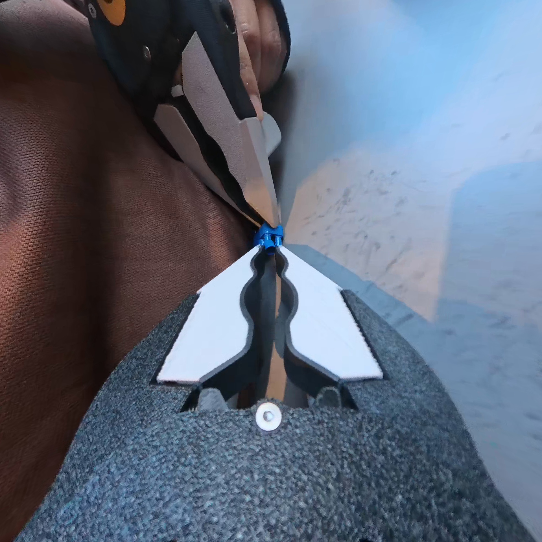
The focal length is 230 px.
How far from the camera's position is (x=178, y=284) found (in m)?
0.152

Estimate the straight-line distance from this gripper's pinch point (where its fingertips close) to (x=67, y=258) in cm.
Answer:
10.9

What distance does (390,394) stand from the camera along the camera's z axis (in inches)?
2.37

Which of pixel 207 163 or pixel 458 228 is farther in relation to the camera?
pixel 207 163

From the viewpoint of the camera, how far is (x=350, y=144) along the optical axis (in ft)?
0.440

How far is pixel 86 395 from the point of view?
11.4 centimetres

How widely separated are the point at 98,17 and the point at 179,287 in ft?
0.513

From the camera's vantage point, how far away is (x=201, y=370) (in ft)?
0.215

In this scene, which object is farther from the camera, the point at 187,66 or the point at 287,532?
the point at 187,66

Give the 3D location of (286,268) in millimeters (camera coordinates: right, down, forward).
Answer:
(8, -1, 113)

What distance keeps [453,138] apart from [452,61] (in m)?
0.037

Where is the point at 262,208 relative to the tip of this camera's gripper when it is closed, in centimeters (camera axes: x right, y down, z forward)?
(-0.5, -2.7, -0.5)

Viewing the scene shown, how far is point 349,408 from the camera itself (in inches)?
2.40

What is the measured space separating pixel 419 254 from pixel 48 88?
0.690ft

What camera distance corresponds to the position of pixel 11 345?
9.4 centimetres

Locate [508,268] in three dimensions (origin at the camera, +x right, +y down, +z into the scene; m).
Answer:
(0.081, -0.001, 0.077)

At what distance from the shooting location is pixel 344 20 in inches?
6.03

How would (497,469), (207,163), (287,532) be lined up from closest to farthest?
(287,532), (497,469), (207,163)

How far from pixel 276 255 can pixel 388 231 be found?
0.062 metres

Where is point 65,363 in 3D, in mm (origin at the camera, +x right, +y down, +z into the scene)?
(-99, 44, 109)

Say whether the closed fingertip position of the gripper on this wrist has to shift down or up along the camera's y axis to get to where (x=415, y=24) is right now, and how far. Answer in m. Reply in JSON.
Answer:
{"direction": "up", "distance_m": 0.111}

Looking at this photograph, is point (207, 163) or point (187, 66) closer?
point (187, 66)

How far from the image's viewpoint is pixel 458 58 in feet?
0.324

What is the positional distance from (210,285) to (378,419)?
0.075 m

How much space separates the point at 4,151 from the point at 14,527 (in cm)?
16.9

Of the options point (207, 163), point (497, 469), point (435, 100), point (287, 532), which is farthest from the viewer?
point (207, 163)

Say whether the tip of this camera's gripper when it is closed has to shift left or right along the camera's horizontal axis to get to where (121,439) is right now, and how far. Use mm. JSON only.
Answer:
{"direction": "left", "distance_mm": 33}
